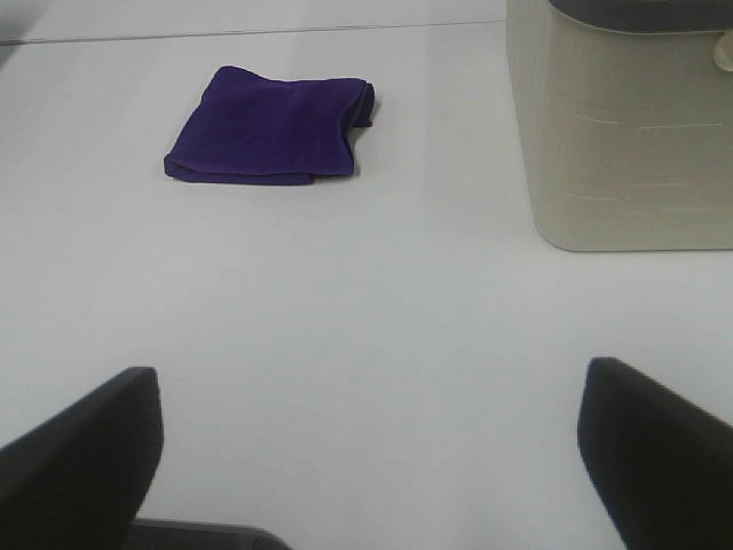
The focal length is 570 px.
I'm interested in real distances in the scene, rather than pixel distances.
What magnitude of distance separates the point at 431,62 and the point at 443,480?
44.5 centimetres

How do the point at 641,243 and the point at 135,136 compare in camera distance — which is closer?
the point at 641,243

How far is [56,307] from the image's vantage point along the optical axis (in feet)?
1.513

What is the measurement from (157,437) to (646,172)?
0.341 m

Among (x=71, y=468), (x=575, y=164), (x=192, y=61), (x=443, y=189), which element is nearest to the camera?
(x=71, y=468)

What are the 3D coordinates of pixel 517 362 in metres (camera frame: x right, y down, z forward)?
(0.102, 0.073, 0.390)

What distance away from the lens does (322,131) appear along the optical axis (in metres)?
0.547

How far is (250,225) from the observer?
0.499m

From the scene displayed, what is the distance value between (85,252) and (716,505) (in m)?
0.510

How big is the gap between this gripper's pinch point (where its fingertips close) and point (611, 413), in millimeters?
47

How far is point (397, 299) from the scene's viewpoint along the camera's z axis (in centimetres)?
43.3

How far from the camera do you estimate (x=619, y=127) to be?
337mm

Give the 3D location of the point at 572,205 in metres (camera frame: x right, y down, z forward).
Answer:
(0.142, -0.034, 0.399)

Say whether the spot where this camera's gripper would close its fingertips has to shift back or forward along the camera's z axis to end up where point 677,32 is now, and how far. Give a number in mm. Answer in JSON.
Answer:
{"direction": "forward", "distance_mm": 161}

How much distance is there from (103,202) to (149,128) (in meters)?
0.107

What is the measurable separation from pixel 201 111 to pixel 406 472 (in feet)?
1.336

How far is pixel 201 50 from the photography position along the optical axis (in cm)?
68.7

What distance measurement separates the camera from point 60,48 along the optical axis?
28.48 inches

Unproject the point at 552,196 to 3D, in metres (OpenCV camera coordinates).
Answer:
(0.130, -0.041, 0.403)

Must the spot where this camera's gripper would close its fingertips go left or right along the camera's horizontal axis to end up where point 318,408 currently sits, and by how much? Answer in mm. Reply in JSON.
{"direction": "left", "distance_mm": 32}

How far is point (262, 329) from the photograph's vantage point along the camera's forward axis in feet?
1.406

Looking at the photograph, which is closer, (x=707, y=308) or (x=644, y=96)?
(x=644, y=96)

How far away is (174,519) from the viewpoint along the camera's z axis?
348mm

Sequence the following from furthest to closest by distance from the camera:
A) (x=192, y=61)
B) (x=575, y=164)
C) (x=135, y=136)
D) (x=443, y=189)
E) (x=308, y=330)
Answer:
(x=192, y=61) → (x=135, y=136) → (x=443, y=189) → (x=308, y=330) → (x=575, y=164)

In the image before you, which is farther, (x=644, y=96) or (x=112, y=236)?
(x=112, y=236)

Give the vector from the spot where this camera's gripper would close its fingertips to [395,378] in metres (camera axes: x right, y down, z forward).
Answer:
(0.020, 0.053, 0.271)

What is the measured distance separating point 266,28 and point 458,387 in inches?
20.58
